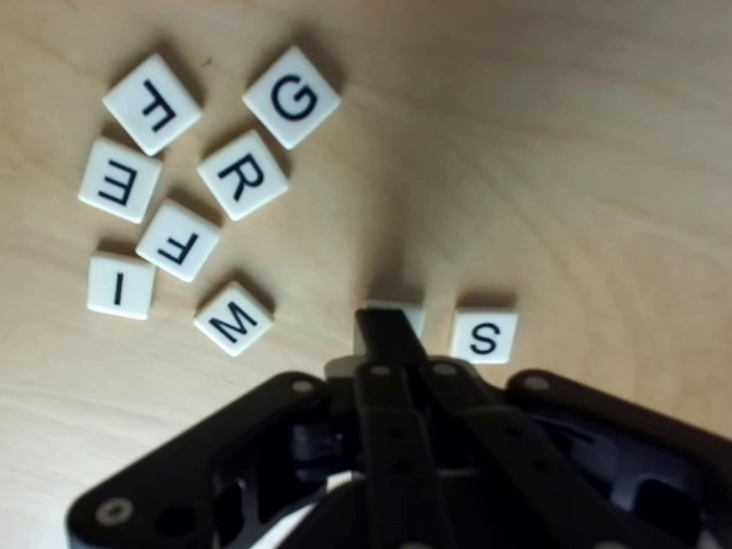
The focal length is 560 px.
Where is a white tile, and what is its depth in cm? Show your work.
Pixel: (148, 101)
Opposite edges: (125, 128), (180, 83)
Apparent span = √((180 − 125)² + (128 − 83)²) = 71 px
Real span ≈ 1.9 cm
Distance = focal length × real span / apparent span = 560 × 1.9 / 71 = 15.0 cm
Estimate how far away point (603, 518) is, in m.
0.075
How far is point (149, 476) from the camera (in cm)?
9.3
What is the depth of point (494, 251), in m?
0.166
